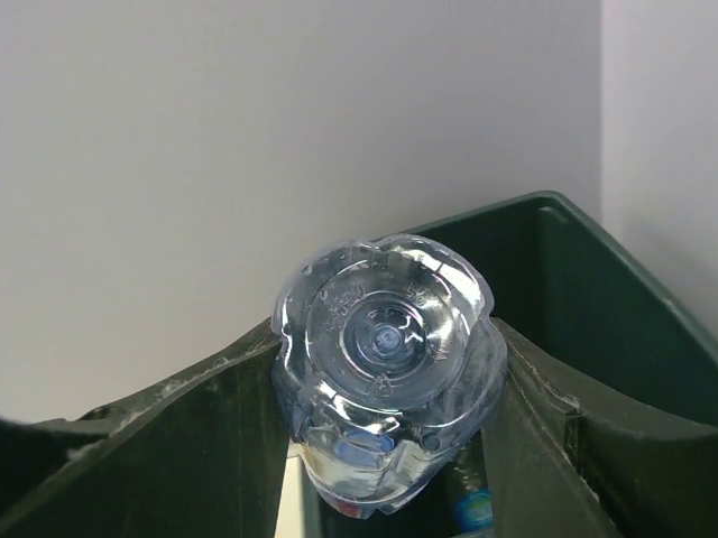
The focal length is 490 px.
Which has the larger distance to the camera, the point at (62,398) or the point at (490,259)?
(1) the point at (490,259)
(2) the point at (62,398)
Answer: (2)
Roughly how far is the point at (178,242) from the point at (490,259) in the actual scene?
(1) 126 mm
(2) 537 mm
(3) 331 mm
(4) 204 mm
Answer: (3)
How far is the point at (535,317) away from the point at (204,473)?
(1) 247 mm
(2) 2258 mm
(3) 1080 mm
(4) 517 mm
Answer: (4)
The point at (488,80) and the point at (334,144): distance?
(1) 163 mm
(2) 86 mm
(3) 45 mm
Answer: (1)
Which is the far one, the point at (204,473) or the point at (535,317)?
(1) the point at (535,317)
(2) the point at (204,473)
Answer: (1)
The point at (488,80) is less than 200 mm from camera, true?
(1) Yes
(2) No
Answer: (2)
